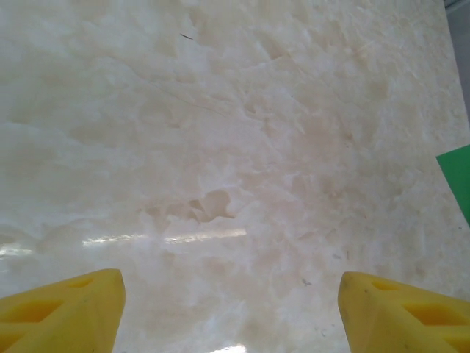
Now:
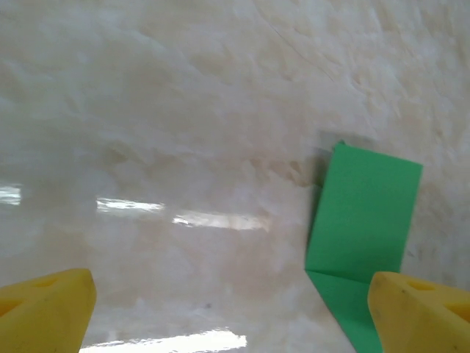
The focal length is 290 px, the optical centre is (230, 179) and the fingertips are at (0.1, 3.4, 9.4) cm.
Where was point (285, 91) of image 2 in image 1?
[174, 139]
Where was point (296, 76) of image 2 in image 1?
[184, 122]
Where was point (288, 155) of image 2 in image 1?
[186, 196]
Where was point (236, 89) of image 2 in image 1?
[122, 149]
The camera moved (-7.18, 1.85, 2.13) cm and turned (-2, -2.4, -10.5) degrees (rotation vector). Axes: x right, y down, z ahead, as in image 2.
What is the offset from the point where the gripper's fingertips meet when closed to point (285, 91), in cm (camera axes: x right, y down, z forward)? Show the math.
Same point in image 1: (174, 139)
Lens distortion: small
Without the rotation = (174, 139) rotated by (2, 2.4, 10.5) degrees = (195, 121)
Parallax in x = 195 - 285 = -90 px
Pixels from centre = 195 - 230 = -35 px
Depth = (focal length × move right - pixels from centre × move ahead) / parallax = (290 × (-7.18) - (-35) × 2.13) / (-90) = (-2082.2 - (-74.55)) / (-90) = -2007.65 / (-90) = 22.3 cm
Right of the camera = (x - centre x) × depth / focal length = (285 - 230) × 22.3 / 290 = 4.2 cm
Down from the camera = (y - centre y) × depth / focal length = (91 - 179) × 22.3 / 290 = -6.8 cm
Offset = (right, down, depth) - fingertips = (4.2, -6.8, 22.3) - (0.1, 3.4, 9.4) = (4.1, -10.2, 12.9) cm
If I closed now, would that point be between the fingertips? no
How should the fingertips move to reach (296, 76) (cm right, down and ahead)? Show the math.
Same point in image 1: (184, 122)
Lens distortion: small
Without the rotation = (184, 122) rotated by (2, 2.4, 10.5) degrees = (208, 105)
Parallax in x = 208 - 296 = -88 px
Pixels from centre = 208 - 230 = -22 px
Depth = (focal length × move right - pixels from centre × move ahead) / parallax = (290 × (-7.18) - (-22) × 2.13) / (-88) = (-2082.2 - (-46.86)) / (-88) = -2035.34 / (-88) = 23.1 cm
Right of the camera = (x - centre x) × depth / focal length = (296 - 230) × 23.1 / 290 = 5.3 cm
Down from the camera = (y - centre y) × depth / focal length = (76 - 179) × 23.1 / 290 = -8.2 cm
Offset = (right, down, depth) - fingertips = (5.3, -8.2, 23.1) - (0.1, 3.4, 9.4) = (5.2, -11.6, 13.7) cm
If I closed now, would that point be between the fingertips? no
